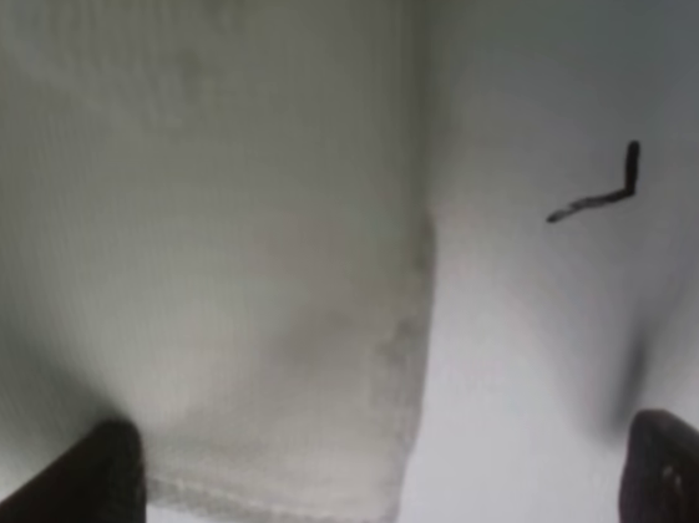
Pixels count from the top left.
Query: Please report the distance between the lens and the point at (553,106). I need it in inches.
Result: Maybe 3.7 inches.
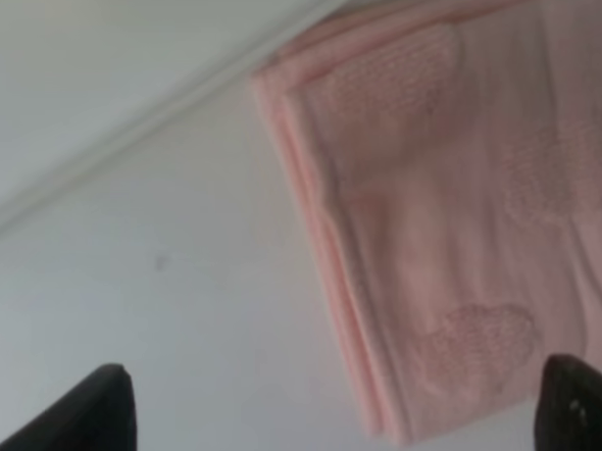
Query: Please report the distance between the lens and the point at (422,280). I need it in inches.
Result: Maybe 7.6 inches.
